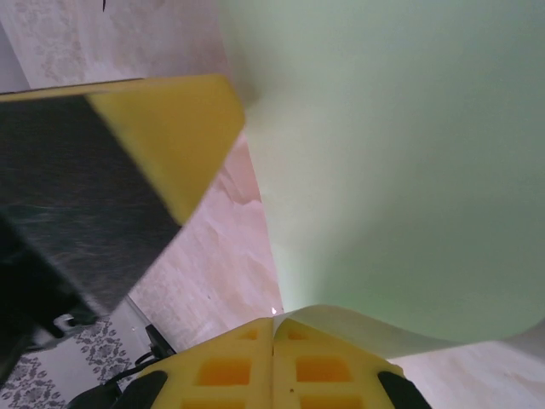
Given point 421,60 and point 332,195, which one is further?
point 332,195

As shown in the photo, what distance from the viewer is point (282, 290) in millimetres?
146

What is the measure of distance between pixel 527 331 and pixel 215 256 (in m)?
0.148

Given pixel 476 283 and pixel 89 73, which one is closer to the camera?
pixel 476 283

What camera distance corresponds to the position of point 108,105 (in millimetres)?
69

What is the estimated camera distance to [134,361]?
2.159 feet

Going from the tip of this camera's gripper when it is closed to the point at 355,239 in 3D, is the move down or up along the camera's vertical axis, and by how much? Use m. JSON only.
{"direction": "up", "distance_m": 0.026}

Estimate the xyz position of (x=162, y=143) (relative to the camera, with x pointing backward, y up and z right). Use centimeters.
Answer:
(-7.8, 1.5, -2.6)

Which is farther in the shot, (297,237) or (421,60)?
(297,237)

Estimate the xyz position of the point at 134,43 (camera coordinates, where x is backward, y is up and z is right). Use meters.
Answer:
(-0.162, 0.080, -0.068)

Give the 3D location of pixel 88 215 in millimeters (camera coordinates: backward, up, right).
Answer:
(-69, -1, -38)

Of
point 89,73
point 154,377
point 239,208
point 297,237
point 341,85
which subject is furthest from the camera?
point 89,73

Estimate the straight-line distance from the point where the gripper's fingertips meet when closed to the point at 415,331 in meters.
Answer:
0.041

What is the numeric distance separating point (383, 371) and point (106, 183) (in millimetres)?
68

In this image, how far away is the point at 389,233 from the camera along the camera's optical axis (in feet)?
0.298

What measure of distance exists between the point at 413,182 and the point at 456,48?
3.0 centimetres

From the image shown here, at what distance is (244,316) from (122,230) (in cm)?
13.2

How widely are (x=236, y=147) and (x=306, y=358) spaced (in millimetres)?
86

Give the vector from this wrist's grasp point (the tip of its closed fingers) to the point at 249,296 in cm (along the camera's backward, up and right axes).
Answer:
(-8.4, -1.1, -1.3)

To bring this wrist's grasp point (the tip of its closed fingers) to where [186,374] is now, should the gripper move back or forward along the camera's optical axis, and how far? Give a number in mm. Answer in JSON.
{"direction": "back", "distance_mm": 31}

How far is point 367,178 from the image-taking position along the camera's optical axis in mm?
89

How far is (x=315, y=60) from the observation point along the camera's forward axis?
3.43 inches

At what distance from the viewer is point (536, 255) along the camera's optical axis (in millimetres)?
65

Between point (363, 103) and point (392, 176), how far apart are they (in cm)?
1.9

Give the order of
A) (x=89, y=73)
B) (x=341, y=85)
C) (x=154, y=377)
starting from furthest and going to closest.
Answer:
(x=89, y=73)
(x=341, y=85)
(x=154, y=377)

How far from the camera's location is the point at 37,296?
0.075 metres

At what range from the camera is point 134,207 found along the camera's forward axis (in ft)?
0.250
